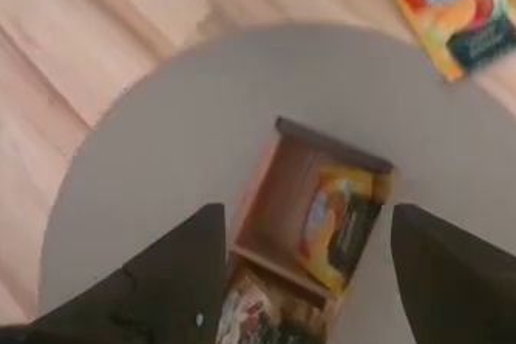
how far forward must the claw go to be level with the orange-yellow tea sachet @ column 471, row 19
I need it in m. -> roughly 0.24m
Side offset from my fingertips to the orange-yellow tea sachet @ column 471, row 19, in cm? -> 12cm to the right
